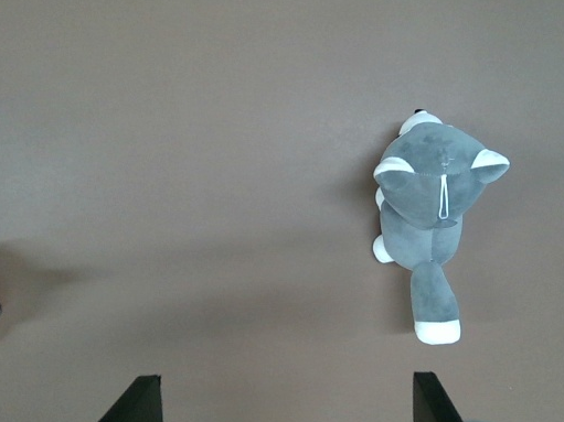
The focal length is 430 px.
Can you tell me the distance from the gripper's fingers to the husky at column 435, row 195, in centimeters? 32.2 centimeters
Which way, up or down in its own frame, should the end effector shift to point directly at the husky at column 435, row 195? up
